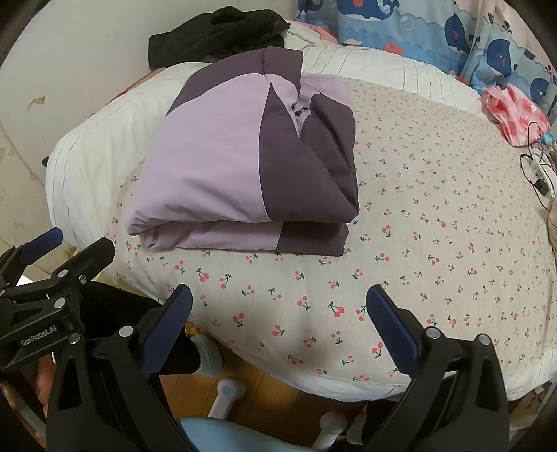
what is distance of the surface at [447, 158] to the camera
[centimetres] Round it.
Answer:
31 centimetres.
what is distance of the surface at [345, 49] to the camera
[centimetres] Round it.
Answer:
65 centimetres.
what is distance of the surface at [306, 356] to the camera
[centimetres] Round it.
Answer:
18 centimetres.
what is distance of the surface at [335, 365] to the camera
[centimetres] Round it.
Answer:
18 centimetres.
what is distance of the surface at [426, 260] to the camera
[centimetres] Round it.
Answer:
21 centimetres.
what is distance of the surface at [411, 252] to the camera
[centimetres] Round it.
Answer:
21 centimetres.
